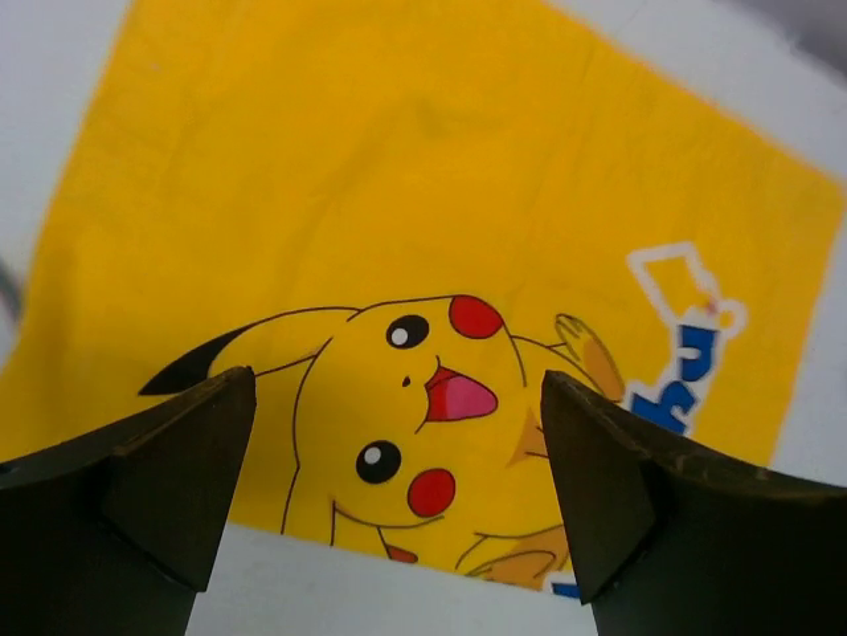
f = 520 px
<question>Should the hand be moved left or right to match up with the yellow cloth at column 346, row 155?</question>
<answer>Left</answer>
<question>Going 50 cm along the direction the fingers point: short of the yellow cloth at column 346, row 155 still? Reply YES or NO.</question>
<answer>NO</answer>
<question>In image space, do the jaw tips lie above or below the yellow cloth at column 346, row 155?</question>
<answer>Below</answer>
